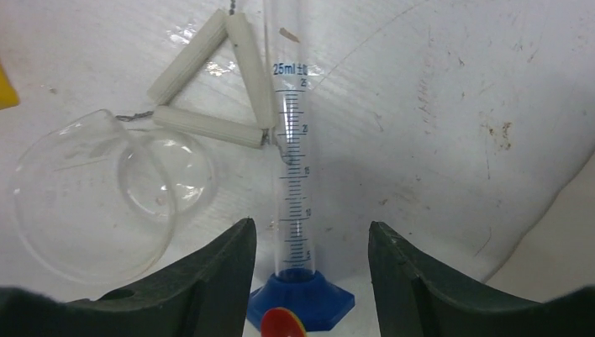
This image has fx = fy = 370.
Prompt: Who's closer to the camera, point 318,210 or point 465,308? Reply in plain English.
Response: point 465,308

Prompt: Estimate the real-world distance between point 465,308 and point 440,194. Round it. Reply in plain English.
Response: It comes to 16 cm.

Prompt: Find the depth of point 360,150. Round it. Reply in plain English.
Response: Somewhere near 20 cm.

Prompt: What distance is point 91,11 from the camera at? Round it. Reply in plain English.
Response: Maybe 19 cm.

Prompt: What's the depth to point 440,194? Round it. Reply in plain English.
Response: Its depth is about 20 cm.

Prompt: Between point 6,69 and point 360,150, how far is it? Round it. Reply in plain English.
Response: My estimate is 19 cm.

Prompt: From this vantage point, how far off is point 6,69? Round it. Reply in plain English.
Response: It's about 19 cm away.

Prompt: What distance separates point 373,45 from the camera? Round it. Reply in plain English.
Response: Around 19 cm.

